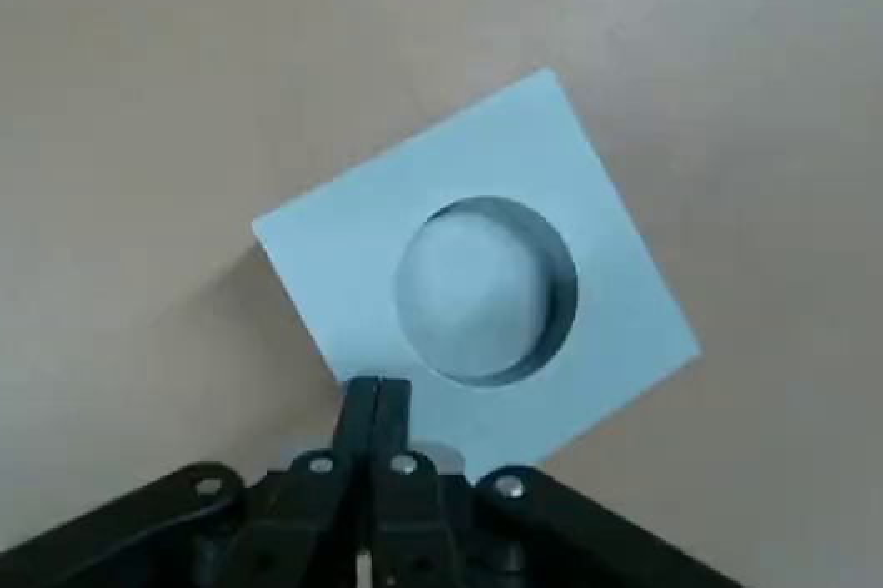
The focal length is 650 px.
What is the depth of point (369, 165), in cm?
16.5
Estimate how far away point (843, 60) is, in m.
0.282
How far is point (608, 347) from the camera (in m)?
0.173
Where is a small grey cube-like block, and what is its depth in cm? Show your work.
Location: (515, 162)
Opposite edges: (399, 143), (561, 446)
Apparent size = sqrt((561 - 399)**2 + (446 - 143)**2) = 344 px
True size ~ 9.0 cm
Distance = focal length * true size / apparent size = 650 * 9.0 / 344 = 17.0 cm
